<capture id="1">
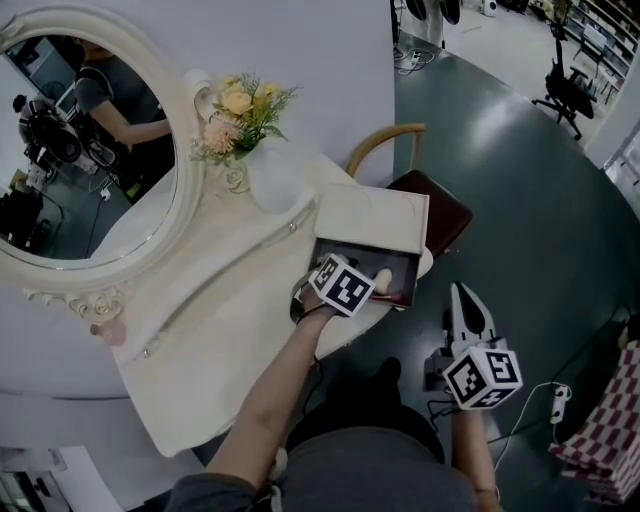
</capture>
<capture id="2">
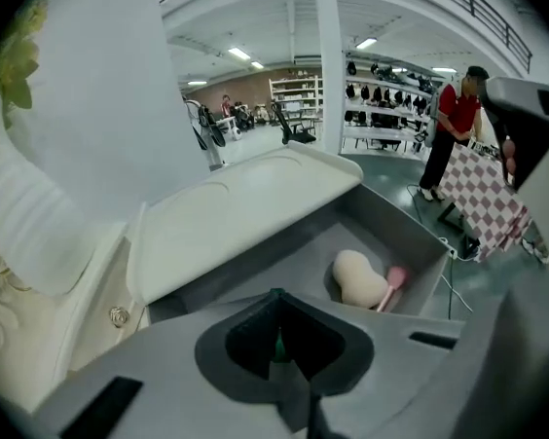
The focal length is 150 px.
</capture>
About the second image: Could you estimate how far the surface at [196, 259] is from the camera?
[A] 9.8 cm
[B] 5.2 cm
A
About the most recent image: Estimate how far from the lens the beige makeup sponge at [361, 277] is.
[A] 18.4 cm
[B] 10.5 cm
B
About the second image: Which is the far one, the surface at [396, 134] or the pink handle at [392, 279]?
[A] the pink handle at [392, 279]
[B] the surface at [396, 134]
B
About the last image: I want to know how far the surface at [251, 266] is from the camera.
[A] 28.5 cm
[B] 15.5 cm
B
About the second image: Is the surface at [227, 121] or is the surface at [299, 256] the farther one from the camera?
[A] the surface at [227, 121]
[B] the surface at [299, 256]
A
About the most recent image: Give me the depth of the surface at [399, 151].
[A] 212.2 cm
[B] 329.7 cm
A
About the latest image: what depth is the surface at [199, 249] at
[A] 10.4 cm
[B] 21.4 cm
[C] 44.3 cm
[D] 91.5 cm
A
